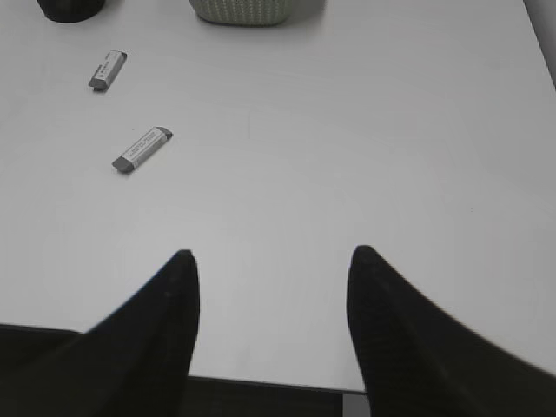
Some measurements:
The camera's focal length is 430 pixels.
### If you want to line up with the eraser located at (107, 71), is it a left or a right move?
left

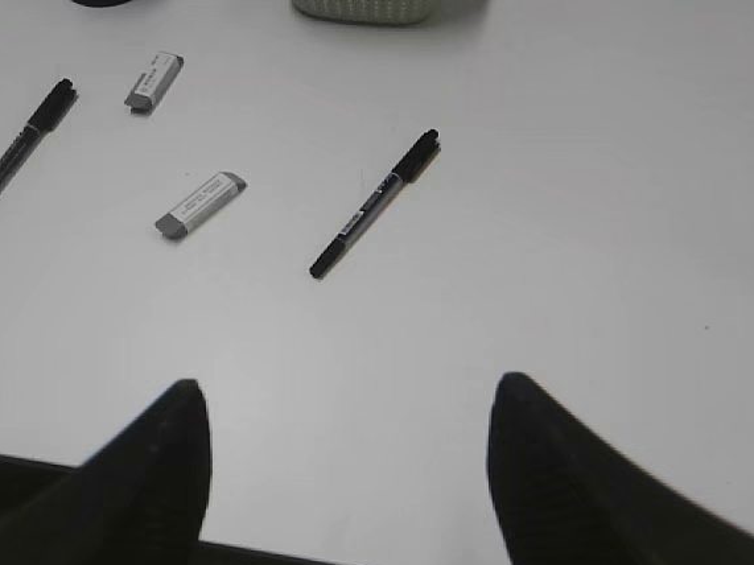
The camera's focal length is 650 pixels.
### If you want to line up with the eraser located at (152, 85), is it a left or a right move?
left

